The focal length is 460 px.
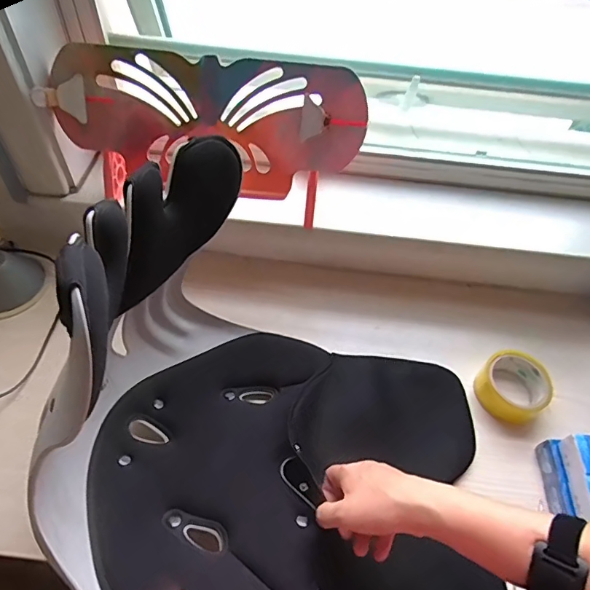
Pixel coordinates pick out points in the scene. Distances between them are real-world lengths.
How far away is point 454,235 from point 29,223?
77.6 cm

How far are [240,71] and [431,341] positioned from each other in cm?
51.6

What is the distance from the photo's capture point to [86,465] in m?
0.512

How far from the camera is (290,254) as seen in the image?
0.799 meters

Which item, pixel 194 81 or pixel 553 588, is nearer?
pixel 553 588

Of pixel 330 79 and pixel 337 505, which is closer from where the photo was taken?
pixel 337 505

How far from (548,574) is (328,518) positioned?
0.180 meters

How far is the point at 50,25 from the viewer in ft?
2.197

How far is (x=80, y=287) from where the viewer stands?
265 mm

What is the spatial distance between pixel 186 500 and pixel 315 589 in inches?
6.63

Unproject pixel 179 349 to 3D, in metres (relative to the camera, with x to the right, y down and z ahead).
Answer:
(-0.168, 0.080, 0.669)

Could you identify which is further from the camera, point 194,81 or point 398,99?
point 398,99

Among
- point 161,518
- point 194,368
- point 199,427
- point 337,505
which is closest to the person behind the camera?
point 337,505

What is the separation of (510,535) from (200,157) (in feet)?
1.463

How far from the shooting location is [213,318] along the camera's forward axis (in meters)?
0.700

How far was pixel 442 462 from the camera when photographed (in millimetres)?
630

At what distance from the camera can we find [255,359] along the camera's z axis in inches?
27.25

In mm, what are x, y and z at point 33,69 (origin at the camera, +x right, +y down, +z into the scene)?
(-359, -310, 633)

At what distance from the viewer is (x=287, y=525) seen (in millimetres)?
499

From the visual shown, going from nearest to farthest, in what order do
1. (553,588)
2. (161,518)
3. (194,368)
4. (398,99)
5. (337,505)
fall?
(553,588)
(337,505)
(161,518)
(194,368)
(398,99)

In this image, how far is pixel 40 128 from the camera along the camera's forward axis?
0.657m

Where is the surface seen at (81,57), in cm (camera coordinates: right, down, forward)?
(-29.9, -33.1, 64.3)

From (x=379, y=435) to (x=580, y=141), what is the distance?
870mm
